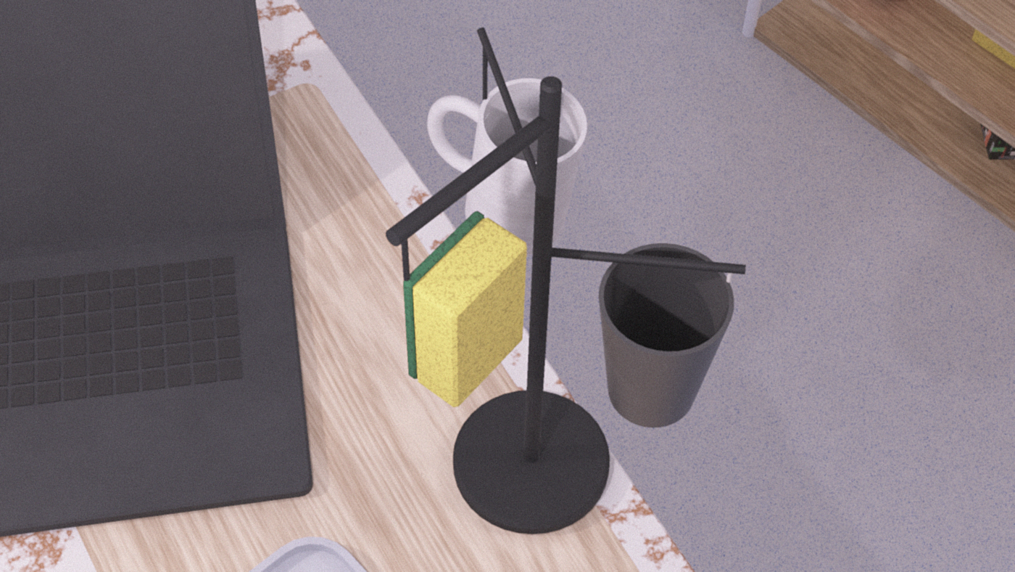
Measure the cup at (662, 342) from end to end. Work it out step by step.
Physical size ≈ 10.1 cm
Edge pixels: (654, 427), (669, 268)
Apparent size = √((669 - 654)² + (427 - 268)²) = 160 px
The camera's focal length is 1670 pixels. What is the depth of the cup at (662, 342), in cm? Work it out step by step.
Depth = focal length × physical size / apparent size = 1670 × 10.1 / 160 = 105.4 cm
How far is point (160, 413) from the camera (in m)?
1.218
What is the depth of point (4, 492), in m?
1.180
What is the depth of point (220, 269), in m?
1.288
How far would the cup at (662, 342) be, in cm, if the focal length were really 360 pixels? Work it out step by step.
Depth = focal length × physical size / apparent size = 360 × 10.1 / 160 = 22.7 cm
